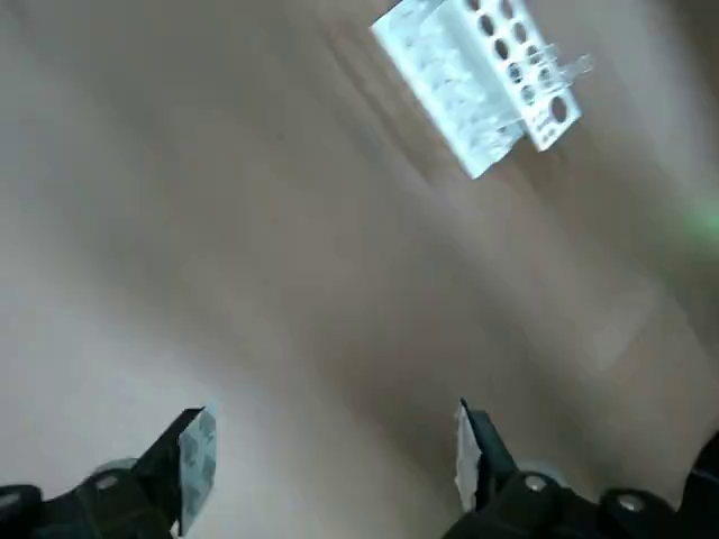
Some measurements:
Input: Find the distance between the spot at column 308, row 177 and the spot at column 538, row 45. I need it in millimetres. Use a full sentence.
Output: distance from the spot at column 308, row 177 to the spot at column 538, row 45 is roughly 287 millimetres
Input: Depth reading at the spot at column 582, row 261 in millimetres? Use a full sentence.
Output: The spot at column 582, row 261 is at a depth of 631 millimetres.
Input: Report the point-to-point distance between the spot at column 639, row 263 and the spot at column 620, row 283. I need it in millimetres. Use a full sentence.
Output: As the crow flies, the spot at column 639, row 263 to the spot at column 620, row 283 is 53 millimetres.
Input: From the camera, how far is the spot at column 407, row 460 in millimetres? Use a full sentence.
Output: Seen from the camera, the spot at column 407, row 460 lies at a depth of 533 millimetres.
